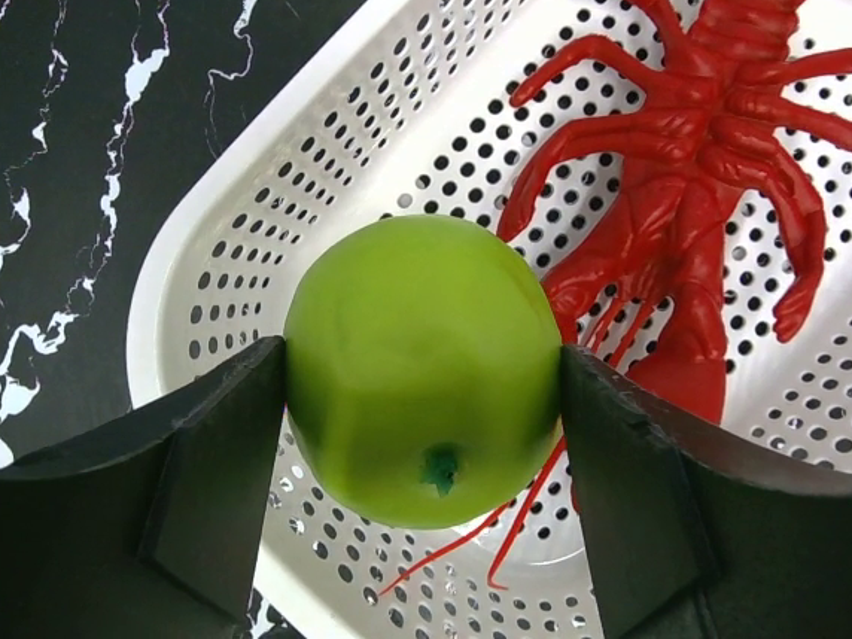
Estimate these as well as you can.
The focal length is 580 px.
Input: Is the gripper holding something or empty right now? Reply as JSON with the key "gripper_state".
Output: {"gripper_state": "holding something"}
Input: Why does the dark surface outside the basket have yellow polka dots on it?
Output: It doesn't have polka dots; the dark surface has white, marble-like veins.
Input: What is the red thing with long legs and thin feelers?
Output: It looks like a toy lobster.
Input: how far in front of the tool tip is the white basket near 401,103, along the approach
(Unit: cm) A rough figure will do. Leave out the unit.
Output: 12
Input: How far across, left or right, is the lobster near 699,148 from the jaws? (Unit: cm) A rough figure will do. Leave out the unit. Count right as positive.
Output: +11
